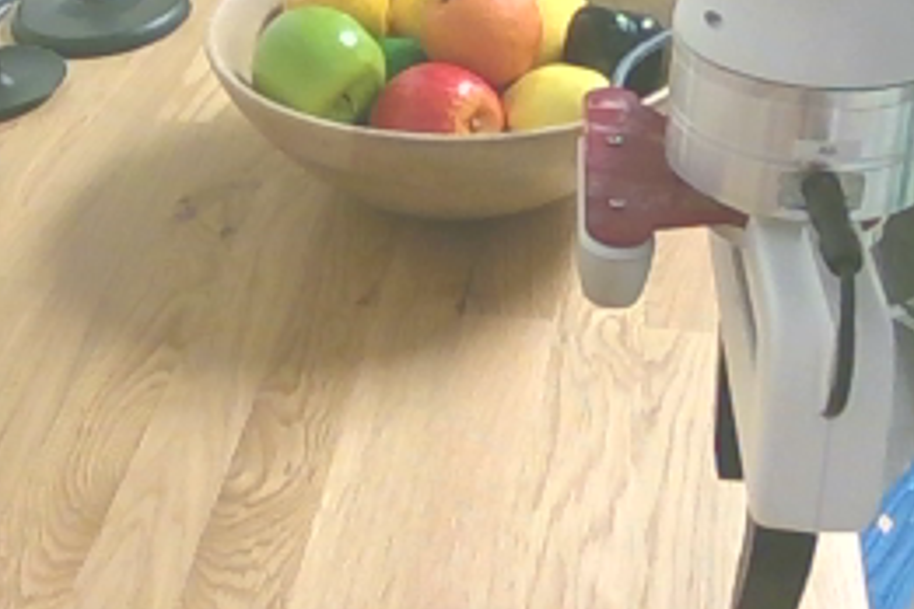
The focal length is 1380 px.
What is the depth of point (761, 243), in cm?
42.7
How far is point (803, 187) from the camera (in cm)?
42.1
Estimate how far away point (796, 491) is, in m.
0.404
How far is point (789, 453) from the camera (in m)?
0.400
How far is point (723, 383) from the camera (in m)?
0.558
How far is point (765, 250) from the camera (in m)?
0.423
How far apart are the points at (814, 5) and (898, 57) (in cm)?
3.0
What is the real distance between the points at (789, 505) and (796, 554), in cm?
7.6
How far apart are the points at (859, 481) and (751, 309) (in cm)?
6.9
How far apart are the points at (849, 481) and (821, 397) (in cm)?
2.9
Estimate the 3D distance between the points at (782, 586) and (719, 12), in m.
0.208
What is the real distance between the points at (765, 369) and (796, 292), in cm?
2.4
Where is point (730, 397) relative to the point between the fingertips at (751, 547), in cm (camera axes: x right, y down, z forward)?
-0.3, -5.5, 1.8
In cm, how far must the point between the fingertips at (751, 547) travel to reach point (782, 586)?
6.3
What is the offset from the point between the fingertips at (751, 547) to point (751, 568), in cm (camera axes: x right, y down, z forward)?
-2.0, -1.3, -6.5
